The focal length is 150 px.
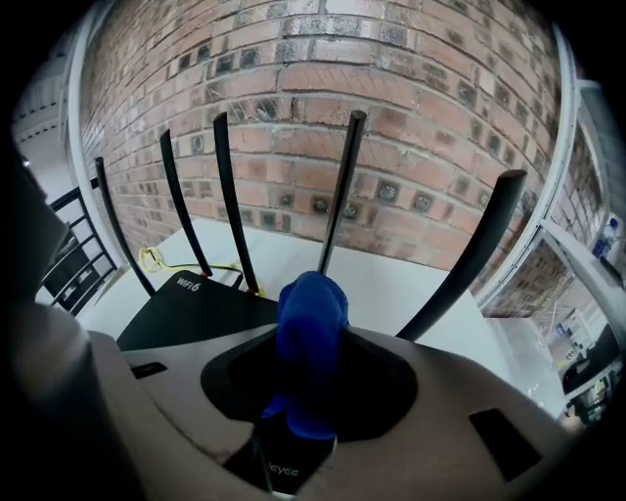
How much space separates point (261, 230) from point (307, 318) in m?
0.342

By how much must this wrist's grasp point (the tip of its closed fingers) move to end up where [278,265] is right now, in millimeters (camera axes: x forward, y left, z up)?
(180, 60, 23)

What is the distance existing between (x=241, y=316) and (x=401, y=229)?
344mm

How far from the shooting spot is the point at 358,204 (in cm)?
29.4

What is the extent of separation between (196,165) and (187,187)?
8.7 centimetres

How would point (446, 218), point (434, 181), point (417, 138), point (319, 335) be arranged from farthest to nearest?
point (446, 218) > point (434, 181) > point (417, 138) > point (319, 335)

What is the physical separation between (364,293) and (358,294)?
12mm

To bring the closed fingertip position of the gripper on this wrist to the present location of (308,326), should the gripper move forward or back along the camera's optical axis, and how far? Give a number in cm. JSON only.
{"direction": "back", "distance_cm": 3.3}

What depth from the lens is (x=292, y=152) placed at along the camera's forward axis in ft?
0.850

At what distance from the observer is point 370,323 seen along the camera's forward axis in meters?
0.207

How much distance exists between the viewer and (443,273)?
320 millimetres

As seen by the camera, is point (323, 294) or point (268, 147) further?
point (268, 147)

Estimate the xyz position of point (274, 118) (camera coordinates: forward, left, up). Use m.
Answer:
(0.225, 0.073, 0.255)

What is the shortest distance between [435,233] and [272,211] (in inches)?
15.55

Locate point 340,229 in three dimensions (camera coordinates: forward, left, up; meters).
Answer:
(0.336, -0.067, 0.049)

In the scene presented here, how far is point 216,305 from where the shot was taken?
0.152 meters

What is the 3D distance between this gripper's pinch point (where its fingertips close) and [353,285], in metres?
0.181

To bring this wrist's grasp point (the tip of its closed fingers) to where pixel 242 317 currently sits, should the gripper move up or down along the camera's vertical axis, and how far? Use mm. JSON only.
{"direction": "down", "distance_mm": 22}

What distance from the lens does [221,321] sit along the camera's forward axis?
0.454ft

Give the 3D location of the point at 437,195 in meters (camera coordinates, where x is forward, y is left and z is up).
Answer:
(0.241, -0.260, 0.114)

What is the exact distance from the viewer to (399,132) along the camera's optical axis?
199 millimetres

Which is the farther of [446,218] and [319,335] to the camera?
[446,218]

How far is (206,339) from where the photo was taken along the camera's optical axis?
0.393 feet

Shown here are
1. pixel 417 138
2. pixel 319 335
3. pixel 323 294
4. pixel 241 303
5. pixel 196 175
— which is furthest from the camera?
pixel 196 175

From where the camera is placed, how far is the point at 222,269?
0.252 meters

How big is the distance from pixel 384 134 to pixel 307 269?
0.292 metres
